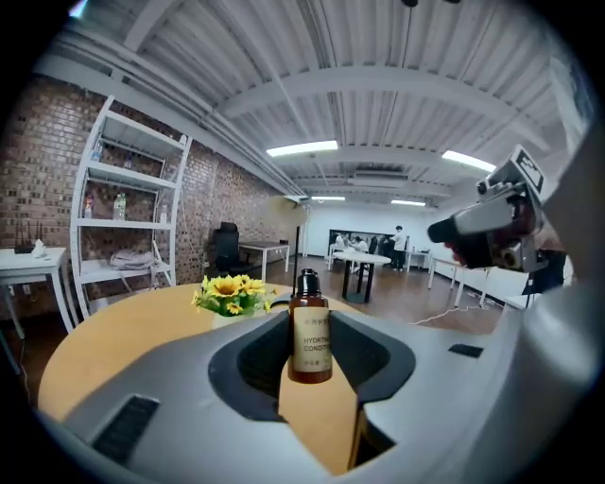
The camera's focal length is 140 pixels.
Q: The surface at column 297, row 182 further away than the amber bottle seen at column 309, row 332? (Y/N)
A: Y
Q: does the surface at column 230, row 250 sit further than 4 m away from the lens
(Y/N)
A: N
Q: please estimate depth for the surface at column 335, row 113
Give it in m. Digits only.
A: 1.84
